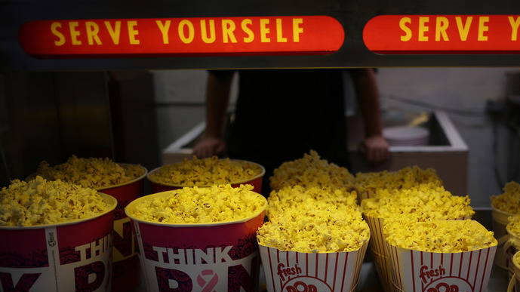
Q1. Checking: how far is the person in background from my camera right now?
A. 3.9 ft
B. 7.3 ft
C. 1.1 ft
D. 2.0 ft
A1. B

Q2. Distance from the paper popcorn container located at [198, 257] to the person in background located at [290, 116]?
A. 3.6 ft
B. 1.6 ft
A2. A

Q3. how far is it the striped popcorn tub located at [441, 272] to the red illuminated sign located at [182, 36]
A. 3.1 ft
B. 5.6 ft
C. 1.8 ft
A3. C

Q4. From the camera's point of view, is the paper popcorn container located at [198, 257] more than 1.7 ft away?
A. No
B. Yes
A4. B

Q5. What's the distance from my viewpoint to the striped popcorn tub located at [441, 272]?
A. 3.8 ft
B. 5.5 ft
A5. A

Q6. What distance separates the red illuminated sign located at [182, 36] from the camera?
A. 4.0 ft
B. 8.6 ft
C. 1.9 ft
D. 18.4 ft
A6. A

